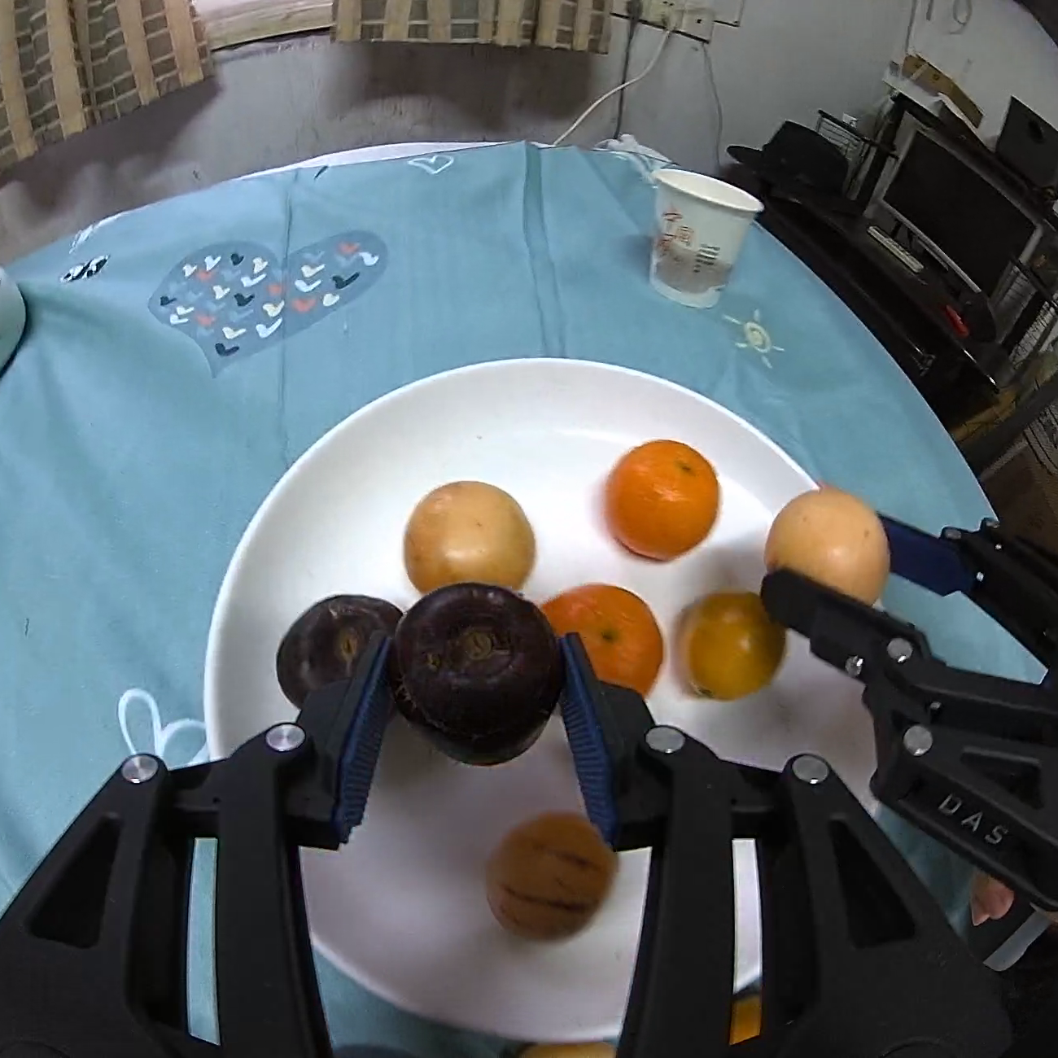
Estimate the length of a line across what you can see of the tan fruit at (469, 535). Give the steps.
Actual size ≈ 4.5 cm
Endpoints: (403, 539), (534, 533)
Size in the image = √((534 − 403)² + (539 − 533)²) = 131 px
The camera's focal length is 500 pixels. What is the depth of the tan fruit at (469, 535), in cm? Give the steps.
Depth = focal length × actual size / size in the image = 500 × 4.5 / 131 = 17.2 cm
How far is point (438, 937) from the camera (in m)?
0.115
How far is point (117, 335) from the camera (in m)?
0.250
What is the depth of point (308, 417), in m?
0.227
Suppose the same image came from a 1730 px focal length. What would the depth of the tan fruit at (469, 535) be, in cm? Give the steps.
Depth = focal length × actual size / size in the image = 1730 × 4.5 / 131 = 59.4 cm
